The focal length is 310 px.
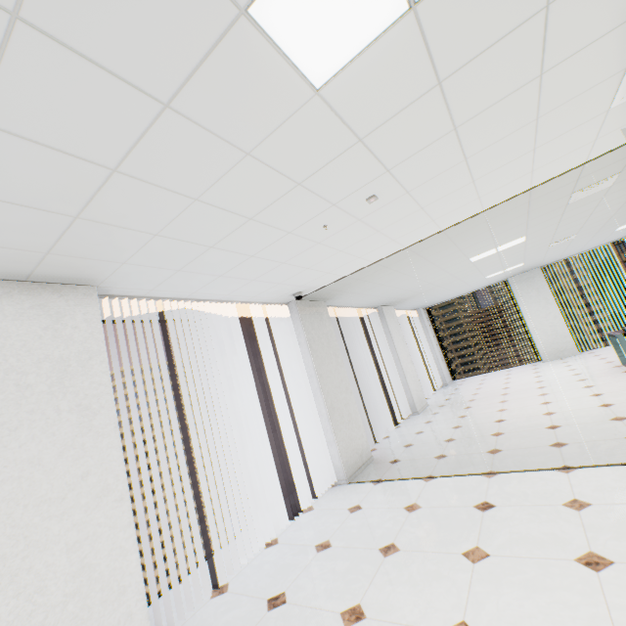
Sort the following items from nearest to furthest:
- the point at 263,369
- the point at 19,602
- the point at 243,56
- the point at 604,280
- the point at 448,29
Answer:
the point at 243,56
the point at 448,29
the point at 19,602
the point at 263,369
the point at 604,280

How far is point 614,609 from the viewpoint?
68.6 inches

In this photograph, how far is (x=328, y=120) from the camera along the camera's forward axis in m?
1.74

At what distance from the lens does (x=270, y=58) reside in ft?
4.32

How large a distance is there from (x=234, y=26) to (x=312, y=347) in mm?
4423

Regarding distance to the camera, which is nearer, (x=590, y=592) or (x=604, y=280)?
(x=590, y=592)

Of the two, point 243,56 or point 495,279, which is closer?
point 243,56

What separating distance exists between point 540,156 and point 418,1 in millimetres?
2319

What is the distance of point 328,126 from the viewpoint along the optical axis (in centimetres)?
178

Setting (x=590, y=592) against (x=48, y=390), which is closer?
(x=590, y=592)

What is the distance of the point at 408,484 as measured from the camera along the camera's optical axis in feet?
13.5

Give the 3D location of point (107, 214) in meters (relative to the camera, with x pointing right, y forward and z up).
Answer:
(-1.29, 1.96, 0.61)

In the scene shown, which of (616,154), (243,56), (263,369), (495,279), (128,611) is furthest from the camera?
(495,279)

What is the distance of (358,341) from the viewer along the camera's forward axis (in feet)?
29.2

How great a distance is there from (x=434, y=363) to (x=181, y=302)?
10.2 m

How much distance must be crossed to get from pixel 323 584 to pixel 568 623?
5.66 ft

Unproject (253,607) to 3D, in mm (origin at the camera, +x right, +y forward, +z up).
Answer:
(-497, 2631, -2479)

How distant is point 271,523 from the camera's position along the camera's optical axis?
4164 millimetres

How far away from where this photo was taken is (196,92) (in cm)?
137

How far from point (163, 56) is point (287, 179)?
1017 millimetres

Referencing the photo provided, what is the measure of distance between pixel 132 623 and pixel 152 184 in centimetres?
302

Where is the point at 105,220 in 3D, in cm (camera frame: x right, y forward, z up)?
(-133, 200, 59)

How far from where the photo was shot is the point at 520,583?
6.87ft
